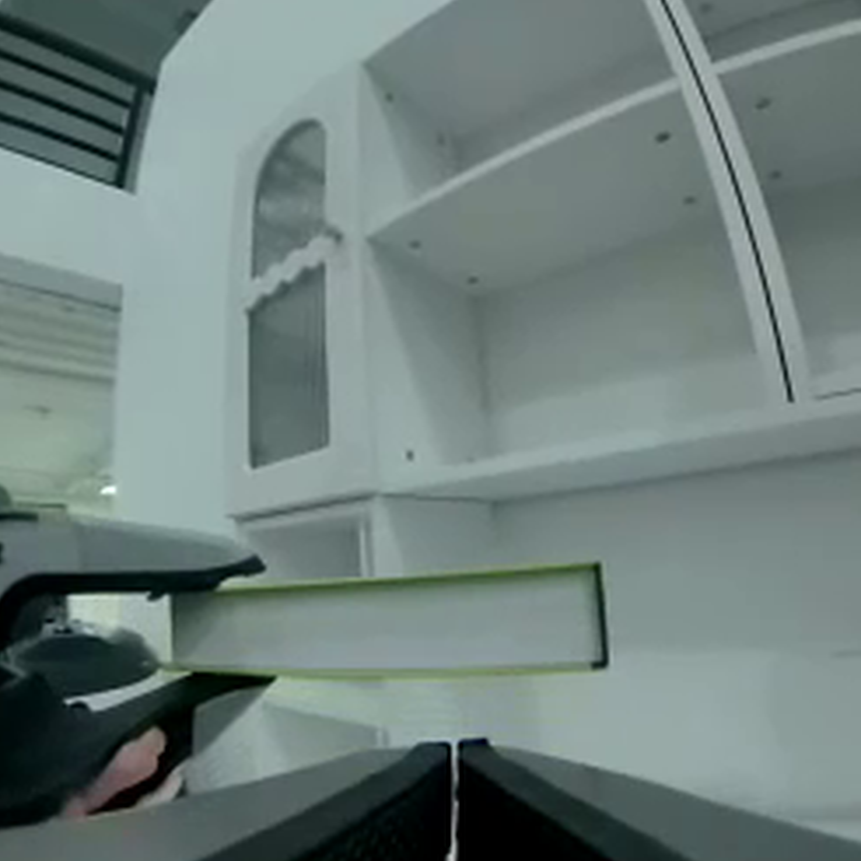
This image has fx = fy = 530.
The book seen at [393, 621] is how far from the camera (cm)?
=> 15.0 centimetres
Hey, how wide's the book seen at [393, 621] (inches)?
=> 1.1 inches
